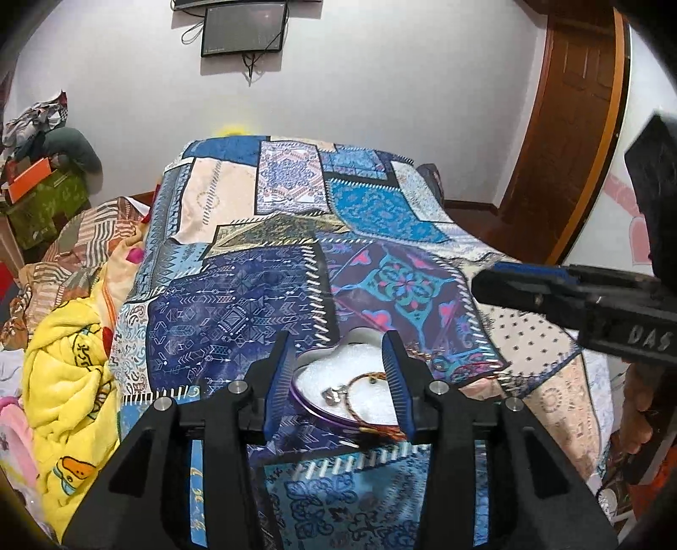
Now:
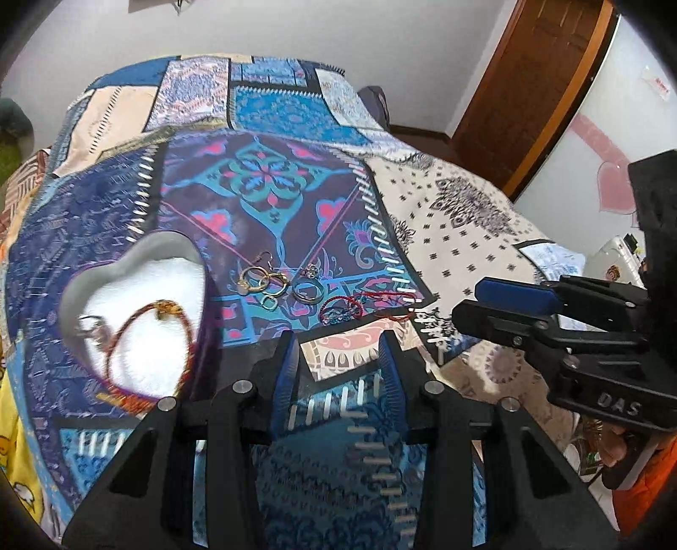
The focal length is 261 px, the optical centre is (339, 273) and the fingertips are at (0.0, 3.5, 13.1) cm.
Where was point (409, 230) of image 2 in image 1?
[491, 320]
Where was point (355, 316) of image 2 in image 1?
[468, 377]
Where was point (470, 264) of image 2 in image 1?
[530, 341]
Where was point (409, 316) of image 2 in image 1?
[495, 376]
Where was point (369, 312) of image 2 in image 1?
[474, 374]
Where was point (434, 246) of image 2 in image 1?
[507, 330]
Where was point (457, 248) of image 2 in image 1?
[522, 331]
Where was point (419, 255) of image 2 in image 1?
[498, 337]
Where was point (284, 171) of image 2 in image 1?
[415, 281]
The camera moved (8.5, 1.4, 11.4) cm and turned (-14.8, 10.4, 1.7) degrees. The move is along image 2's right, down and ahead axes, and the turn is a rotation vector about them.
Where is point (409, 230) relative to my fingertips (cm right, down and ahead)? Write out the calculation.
Match in image 1: (491, 320)
Lens distortion: too large to triangulate
Depth ≈ 24.1 cm
Right of the camera ≈ 6.7 cm
Down from the camera ≈ -4.0 cm
From the fingertips = (right, down, depth) - fingertips = (6.7, -4.0, 24.1) - (0.0, 3.5, 13.1) = (6.7, -7.5, 11.0) cm
Between the fingers? no
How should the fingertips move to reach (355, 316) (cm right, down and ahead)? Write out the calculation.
Match in image 1: (468, 377)
Lens distortion: too large to triangulate
Depth ≈ 17.6 cm
Right of the camera = (x - centre x) · depth / focal length = (355 - 339) · 17.6 / 261 = 1.1 cm
Down from the camera = (y - centre y) · depth / focal length = (316 - 273) · 17.6 / 261 = 2.9 cm
From the fingertips = (right, down, depth) - fingertips = (1.1, 2.9, 17.6) - (0.0, 3.5, 13.1) = (1.1, -0.6, 4.5) cm
Between the fingers? no
